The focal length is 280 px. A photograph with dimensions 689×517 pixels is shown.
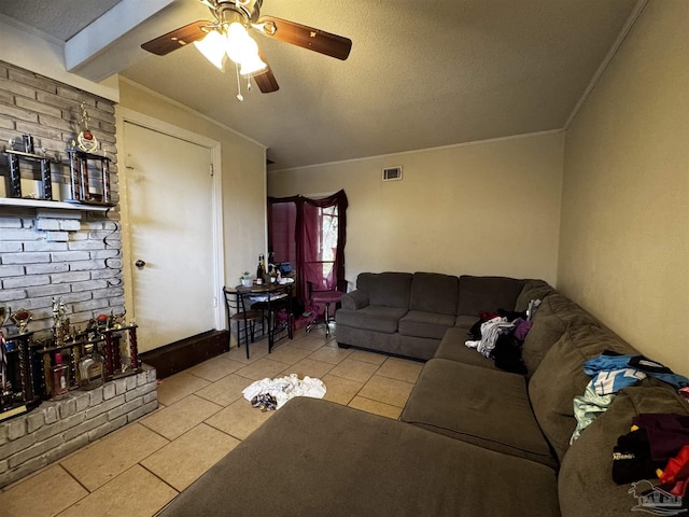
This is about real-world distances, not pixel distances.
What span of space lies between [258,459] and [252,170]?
129 inches

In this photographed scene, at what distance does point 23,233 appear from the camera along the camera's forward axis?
1733 mm

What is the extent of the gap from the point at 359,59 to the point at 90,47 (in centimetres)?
169

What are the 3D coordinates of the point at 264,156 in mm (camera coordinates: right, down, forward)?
(-1093, -1386, 3770)

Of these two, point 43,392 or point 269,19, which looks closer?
point 269,19

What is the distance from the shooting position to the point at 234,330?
3.36 m

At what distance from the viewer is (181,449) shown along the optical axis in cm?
173

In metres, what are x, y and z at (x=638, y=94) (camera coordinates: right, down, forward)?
(1.56, -0.87, 1.47)

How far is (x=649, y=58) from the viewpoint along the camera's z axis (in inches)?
54.2

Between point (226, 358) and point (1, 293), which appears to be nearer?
point (1, 293)

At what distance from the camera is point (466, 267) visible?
143 inches

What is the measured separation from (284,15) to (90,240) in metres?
2.03

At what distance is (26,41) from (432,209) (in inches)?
151

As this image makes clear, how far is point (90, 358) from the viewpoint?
6.15ft

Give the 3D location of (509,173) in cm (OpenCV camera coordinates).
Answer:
(199, -102, 333)

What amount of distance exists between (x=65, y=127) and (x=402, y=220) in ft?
11.3

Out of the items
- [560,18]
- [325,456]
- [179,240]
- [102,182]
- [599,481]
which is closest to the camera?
[599,481]

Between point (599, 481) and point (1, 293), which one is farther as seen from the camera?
point (1, 293)

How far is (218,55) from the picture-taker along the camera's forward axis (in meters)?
1.41

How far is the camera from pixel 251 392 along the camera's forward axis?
2311 mm

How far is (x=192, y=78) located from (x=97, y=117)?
0.75 m

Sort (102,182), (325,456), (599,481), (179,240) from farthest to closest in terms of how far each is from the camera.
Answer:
1. (179,240)
2. (102,182)
3. (325,456)
4. (599,481)

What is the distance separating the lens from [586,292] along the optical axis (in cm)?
213
